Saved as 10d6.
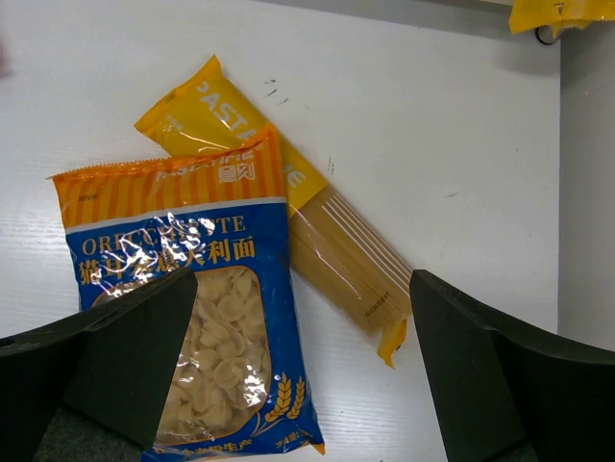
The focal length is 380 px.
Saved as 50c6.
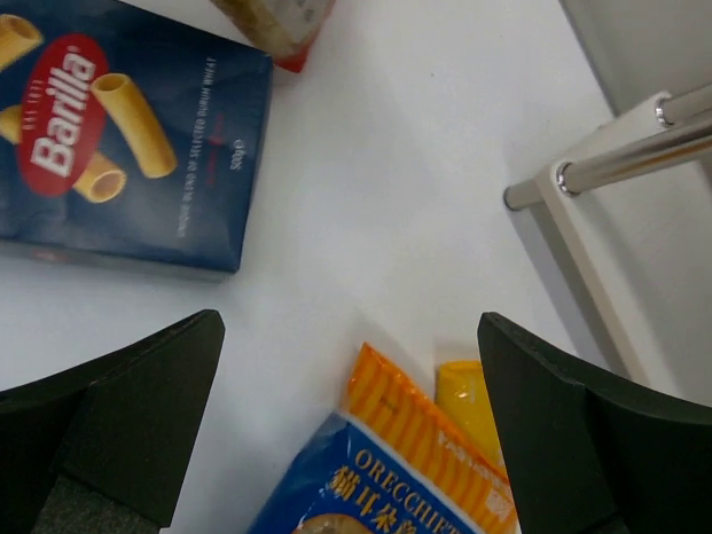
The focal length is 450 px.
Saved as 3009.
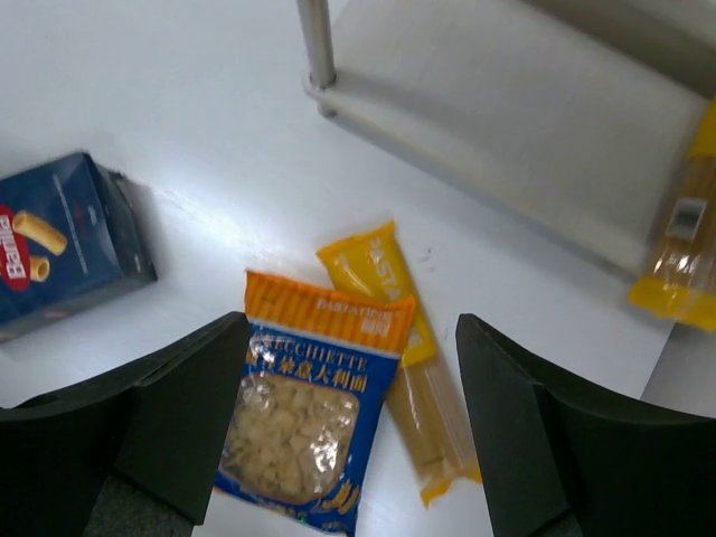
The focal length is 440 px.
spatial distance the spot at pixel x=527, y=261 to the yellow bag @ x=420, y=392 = 19.6 centimeters
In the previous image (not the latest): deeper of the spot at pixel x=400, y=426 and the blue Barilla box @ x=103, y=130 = The spot at pixel x=400, y=426
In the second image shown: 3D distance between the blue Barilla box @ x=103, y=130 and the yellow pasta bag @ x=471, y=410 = 32.2 centimeters
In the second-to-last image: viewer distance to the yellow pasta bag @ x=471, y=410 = 36.6 centimeters
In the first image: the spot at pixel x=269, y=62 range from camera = 35.5 centimeters
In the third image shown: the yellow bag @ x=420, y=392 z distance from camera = 45.9 centimeters
